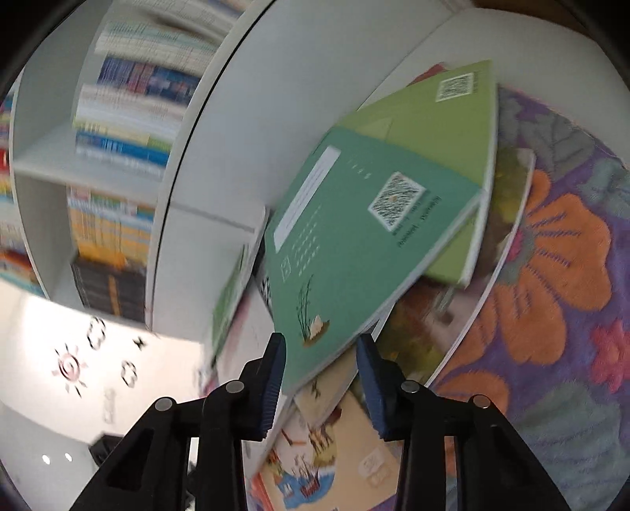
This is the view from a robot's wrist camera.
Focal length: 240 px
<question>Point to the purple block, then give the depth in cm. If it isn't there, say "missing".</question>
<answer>missing</answer>
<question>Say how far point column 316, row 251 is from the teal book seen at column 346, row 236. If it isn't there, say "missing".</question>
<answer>Around 3.2 centimetres.</answer>
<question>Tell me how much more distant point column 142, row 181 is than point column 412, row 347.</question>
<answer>Around 17.3 centimetres.</answer>
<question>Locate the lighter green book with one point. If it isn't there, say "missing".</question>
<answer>column 445, row 129</answer>
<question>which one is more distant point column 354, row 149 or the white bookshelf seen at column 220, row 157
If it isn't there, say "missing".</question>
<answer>The white bookshelf seen at column 220, row 157.</answer>
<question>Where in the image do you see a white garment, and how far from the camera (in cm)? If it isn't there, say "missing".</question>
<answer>missing</answer>
